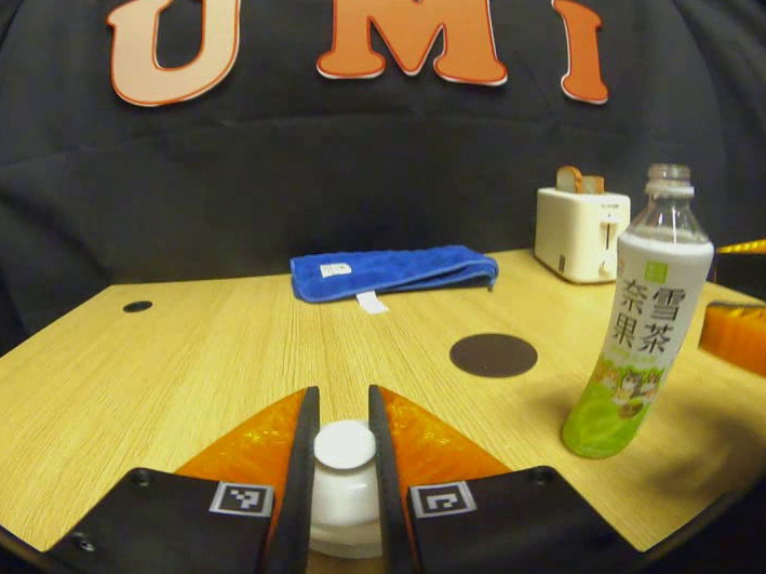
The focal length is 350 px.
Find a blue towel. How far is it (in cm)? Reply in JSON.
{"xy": [332, 276], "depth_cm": 58.7}
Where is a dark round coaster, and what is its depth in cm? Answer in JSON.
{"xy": [485, 355], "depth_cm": 33.1}
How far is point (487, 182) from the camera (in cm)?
59.5
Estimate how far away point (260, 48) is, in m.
0.513
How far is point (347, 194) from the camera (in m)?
0.618
